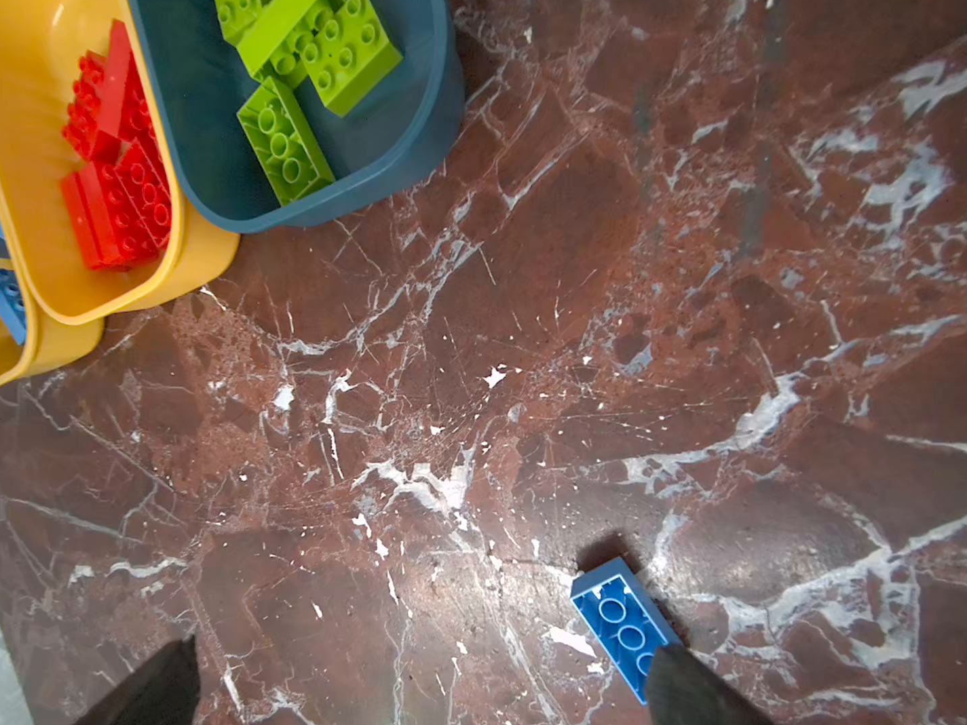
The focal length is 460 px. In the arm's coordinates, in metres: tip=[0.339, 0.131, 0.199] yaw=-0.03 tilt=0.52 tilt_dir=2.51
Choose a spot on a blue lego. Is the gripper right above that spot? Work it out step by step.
Blue lego: at (611, 600)
Where the gripper would land: (551, 438)
Offset right in the picture ~ 0.038 m
Offset up in the picture ~ -0.078 m
Picture right, in the arm's axes = (cos(yaw), sin(yaw)) = (cos(-0.03), sin(-0.03)) = (1.000, -0.030)
Picture up, in the arm's axes = (-sin(yaw), cos(yaw)) = (0.030, 1.000)
Move = offset right * picture right + offset up * picture up = 0.038 * (1.000, -0.030) + (-0.078) * (0.030, 1.000) = (0.036, -0.079) m
Goal = tip + move = (0.339, 0.131) + (0.036, -0.079) = (0.375, 0.052) m
Length of the move = sqrt(0.036**2 + (-0.079)**2) = 0.087 m
Lined up (within 0.02 m)? 0.087 >= 0.02, so no
